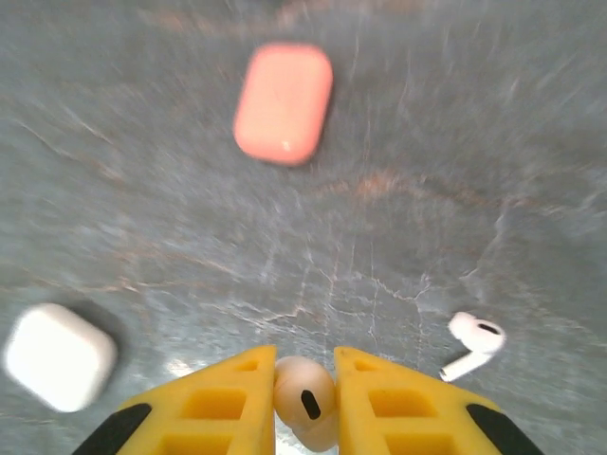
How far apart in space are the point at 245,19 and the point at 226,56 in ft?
0.08

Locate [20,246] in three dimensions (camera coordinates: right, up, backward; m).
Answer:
(-0.182, -0.014, -0.233)

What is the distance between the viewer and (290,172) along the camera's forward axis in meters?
0.20

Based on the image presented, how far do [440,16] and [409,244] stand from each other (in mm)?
120

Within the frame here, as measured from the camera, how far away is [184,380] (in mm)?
72

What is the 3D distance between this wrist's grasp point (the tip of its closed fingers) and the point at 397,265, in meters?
0.10

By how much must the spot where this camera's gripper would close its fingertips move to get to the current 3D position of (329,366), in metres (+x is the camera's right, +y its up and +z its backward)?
(0.010, -0.034, -0.087)

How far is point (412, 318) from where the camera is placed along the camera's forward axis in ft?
0.57

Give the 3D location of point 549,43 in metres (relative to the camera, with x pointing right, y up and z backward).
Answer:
(0.117, 0.087, -0.177)

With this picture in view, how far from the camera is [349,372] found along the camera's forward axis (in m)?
0.07

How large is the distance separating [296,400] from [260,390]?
0.058 ft

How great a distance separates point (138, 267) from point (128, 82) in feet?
0.38

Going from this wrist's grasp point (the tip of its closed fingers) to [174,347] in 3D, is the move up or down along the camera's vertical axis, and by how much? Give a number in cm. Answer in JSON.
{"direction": "down", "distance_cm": 3.2}

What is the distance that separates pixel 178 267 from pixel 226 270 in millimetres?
29

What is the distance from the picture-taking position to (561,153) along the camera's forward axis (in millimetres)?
170

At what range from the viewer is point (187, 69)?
22.2cm

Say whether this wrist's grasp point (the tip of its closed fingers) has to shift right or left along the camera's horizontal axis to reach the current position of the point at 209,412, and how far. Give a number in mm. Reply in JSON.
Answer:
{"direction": "left", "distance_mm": 19}

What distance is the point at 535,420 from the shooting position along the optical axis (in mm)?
158

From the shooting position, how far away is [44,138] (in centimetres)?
24.0

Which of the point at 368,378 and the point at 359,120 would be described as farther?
the point at 359,120

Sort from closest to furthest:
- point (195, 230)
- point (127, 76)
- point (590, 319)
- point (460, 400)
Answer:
point (460, 400) → point (590, 319) → point (195, 230) → point (127, 76)

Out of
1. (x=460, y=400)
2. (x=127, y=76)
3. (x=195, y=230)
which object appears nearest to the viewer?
(x=460, y=400)

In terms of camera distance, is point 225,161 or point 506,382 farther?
point 225,161

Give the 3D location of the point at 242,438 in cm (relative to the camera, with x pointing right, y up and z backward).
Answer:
(-1.0, -3.2, -5.5)

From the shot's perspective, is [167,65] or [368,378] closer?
[368,378]

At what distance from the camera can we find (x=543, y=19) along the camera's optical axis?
7.05 inches

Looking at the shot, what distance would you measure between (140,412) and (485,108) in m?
0.19
